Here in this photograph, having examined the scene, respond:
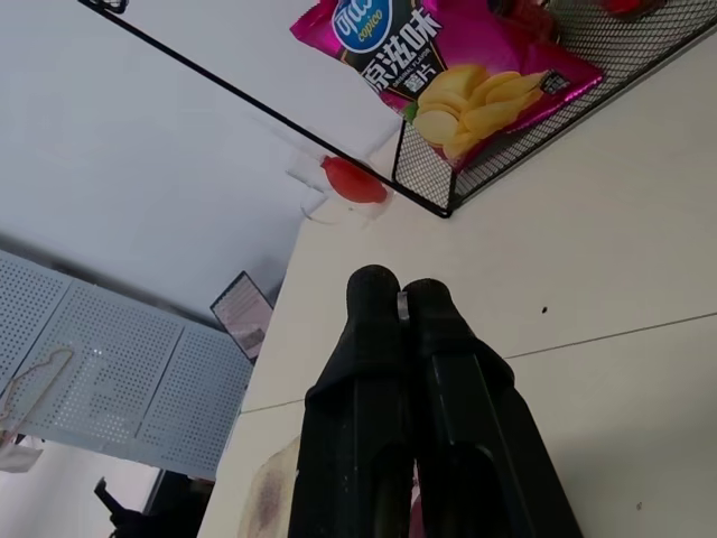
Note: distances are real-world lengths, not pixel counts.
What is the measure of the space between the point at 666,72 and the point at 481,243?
151mm

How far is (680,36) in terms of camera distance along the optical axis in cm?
25.1

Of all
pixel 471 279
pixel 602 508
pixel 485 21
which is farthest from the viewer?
pixel 471 279

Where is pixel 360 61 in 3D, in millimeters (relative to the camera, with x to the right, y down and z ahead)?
(6, -147, 313)

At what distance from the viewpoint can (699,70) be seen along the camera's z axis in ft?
0.766

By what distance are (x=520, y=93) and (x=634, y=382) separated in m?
0.206

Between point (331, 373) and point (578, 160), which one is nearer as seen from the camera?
point (331, 373)

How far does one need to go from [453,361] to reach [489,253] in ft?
0.886

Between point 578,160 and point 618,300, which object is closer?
point 618,300

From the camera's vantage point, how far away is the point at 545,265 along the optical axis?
0.879 feet

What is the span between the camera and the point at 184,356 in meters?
1.521

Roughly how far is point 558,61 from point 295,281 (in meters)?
0.532

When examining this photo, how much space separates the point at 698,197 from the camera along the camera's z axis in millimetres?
203

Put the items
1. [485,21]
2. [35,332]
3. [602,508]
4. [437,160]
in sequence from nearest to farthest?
[602,508], [485,21], [437,160], [35,332]

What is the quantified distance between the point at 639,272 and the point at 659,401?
0.063 meters

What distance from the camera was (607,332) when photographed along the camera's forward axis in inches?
8.39

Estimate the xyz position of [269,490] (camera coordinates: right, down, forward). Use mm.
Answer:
(-83, 223, 441)

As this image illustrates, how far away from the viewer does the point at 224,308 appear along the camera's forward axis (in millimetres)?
1217

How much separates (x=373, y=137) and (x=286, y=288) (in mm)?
294

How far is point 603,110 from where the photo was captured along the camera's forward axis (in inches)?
11.13

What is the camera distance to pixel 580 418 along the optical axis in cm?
20.5

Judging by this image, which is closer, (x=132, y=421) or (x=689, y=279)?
(x=689, y=279)

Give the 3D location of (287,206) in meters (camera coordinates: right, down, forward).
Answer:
(-0.127, -0.121, 0.870)
